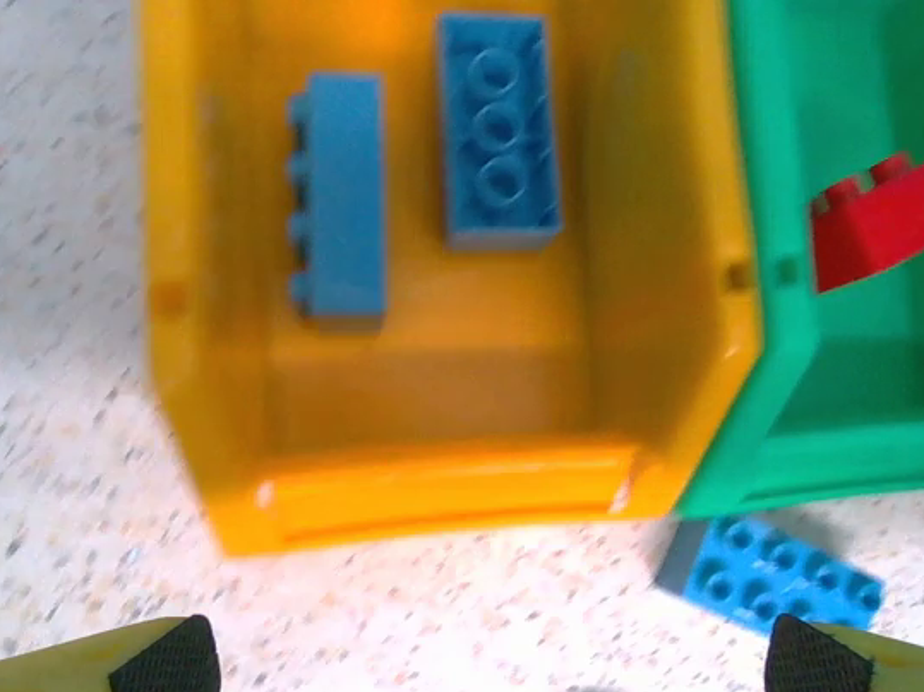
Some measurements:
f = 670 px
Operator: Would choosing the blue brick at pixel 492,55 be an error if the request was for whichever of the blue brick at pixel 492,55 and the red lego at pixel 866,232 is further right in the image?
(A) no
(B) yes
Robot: (B) yes
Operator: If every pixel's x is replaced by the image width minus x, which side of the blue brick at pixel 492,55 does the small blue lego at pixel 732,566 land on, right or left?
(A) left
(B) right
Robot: (A) left
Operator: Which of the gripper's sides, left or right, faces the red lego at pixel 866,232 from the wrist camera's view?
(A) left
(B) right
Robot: (B) right
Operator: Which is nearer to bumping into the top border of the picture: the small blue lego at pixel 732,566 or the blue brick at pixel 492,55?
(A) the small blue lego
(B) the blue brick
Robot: (B) the blue brick
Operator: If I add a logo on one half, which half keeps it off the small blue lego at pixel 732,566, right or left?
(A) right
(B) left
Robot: (B) left
